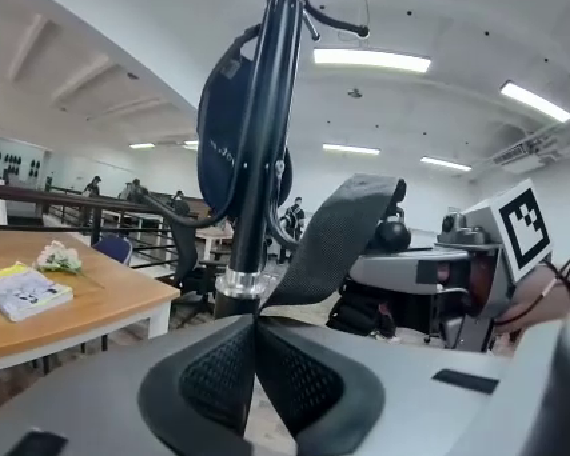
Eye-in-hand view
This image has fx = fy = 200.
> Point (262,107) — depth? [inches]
7 inches
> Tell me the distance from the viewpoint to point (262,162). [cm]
19 centimeters
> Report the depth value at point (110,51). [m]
0.84 meters
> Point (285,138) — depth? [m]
0.20 meters
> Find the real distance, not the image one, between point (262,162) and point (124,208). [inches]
68 inches
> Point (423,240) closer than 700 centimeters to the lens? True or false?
true
